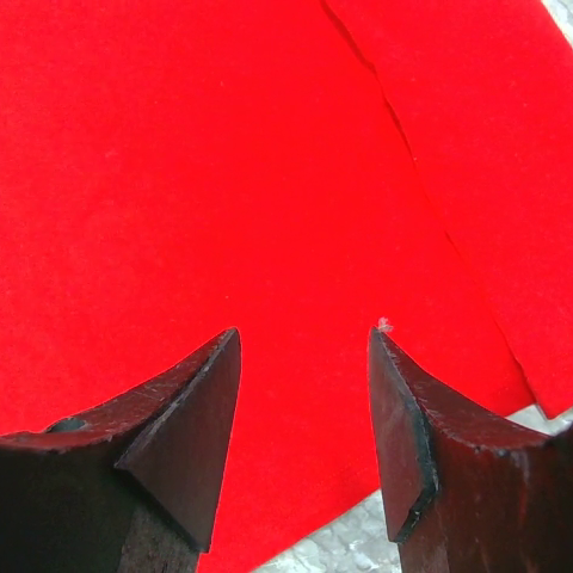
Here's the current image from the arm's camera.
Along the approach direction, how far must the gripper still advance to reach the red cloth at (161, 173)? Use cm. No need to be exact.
Something like 13 cm.
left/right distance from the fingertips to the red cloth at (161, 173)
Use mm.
82 mm to the left.
